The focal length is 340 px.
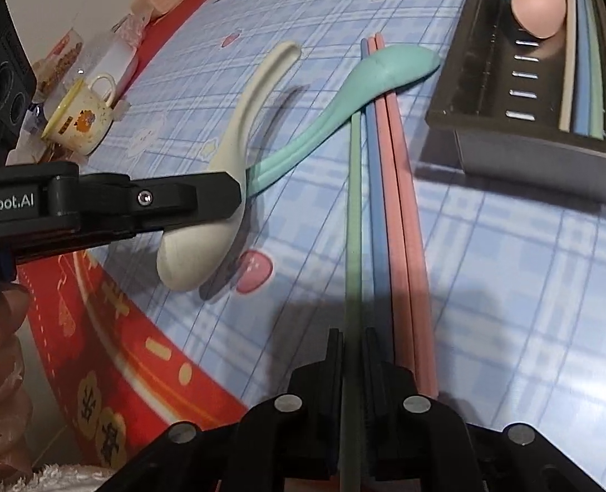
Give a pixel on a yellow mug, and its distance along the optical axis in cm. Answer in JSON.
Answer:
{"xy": [82, 113], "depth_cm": 37.0}

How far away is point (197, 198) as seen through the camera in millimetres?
127

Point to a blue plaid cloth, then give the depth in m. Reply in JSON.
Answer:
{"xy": [574, 296], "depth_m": 0.094}

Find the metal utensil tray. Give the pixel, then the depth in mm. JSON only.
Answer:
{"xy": [552, 153], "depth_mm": 89}

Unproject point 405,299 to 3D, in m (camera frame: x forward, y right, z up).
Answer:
(0.123, 0.038, -0.020)

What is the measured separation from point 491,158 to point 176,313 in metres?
0.183

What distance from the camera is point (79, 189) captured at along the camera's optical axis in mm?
82

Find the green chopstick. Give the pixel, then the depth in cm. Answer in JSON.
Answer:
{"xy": [353, 269], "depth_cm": 14.4}

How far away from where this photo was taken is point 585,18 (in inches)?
4.70

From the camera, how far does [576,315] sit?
0.091 metres

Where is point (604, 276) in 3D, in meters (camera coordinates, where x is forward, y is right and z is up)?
(0.090, 0.110, -0.011)

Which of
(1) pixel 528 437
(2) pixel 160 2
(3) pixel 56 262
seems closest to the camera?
(1) pixel 528 437

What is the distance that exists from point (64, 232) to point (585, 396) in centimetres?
17.3

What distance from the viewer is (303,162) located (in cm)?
18.6

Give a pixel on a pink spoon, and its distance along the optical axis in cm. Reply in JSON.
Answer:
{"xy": [538, 5], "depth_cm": 12.3}

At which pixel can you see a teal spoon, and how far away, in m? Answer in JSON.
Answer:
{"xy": [351, 102], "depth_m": 0.172}

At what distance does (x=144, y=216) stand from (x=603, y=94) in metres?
0.209

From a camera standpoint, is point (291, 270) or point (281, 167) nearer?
point (291, 270)

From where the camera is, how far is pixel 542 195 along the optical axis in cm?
11.3

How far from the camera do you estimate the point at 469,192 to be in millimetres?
131

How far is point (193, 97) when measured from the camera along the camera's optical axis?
29.9 cm

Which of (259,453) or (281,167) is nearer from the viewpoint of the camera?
(259,453)

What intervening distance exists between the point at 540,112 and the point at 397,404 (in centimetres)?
14.5
